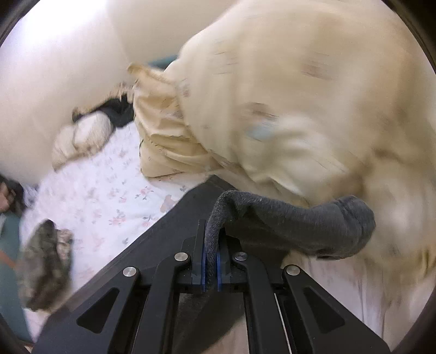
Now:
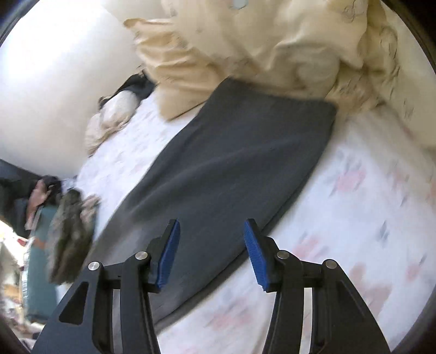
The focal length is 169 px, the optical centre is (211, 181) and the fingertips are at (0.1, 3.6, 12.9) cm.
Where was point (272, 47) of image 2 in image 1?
[263, 172]
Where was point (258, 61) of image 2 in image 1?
[247, 170]
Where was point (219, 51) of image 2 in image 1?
[217, 150]
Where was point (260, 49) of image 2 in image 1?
[253, 167]
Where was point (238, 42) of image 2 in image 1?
[238, 153]
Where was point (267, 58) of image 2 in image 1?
[256, 174]
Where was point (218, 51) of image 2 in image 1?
[216, 149]
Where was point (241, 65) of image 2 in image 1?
[231, 165]
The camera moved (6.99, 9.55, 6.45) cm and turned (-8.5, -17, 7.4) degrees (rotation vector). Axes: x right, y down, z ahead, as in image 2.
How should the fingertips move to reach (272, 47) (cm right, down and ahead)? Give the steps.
In image 1: (263, 172)
Lens distortion: too large to triangulate
Depth by eye ≈ 14.6 cm
Right of the camera ≈ 7.4 cm
Down from the camera ≈ -16.3 cm
Offset = (right, down, depth) - fingertips = (7.4, -16.3, 14.6) - (0.1, 3.6, 12.9) = (7.3, -19.9, 1.7) cm
Is that point where the fingertips would close? no
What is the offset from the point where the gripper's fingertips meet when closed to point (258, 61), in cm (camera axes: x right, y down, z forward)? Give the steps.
In image 1: (247, 170)
Lens distortion: too large to triangulate
Depth by eye ≈ 18.7 cm
Right of the camera ≈ 6.6 cm
Down from the camera ≈ -16.8 cm
Offset = (right, down, depth) - fingertips = (6.6, -16.8, 18.7) - (0.1, 3.6, 12.9) = (6.5, -20.4, 5.8) cm
Is that point where the fingertips would close? no
